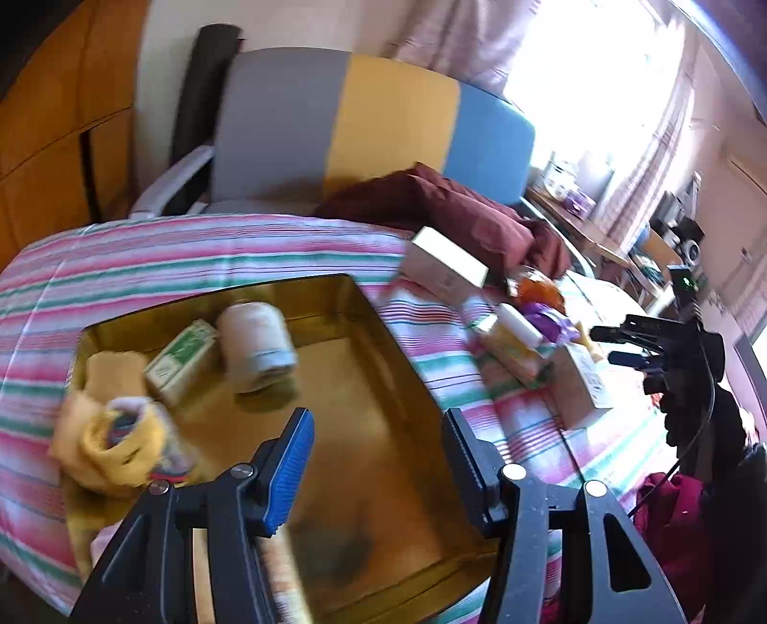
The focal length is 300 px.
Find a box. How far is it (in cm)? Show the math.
Pixel: (435, 263)
Opposite edges: (408, 245), (478, 290)
Span in pixels = sqrt((478 - 408)^2 + (290 - 245)^2) = 83 px
True span ≈ 10.0 cm
Distance = focal length * true span / span in pixels = 300 * 10.0 / 83 = 36.1 cm
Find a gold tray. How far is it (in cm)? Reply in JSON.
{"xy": [384, 545], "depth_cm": 17.7}
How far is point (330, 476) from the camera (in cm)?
20.2
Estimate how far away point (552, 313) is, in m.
0.32
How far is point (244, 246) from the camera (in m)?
0.35
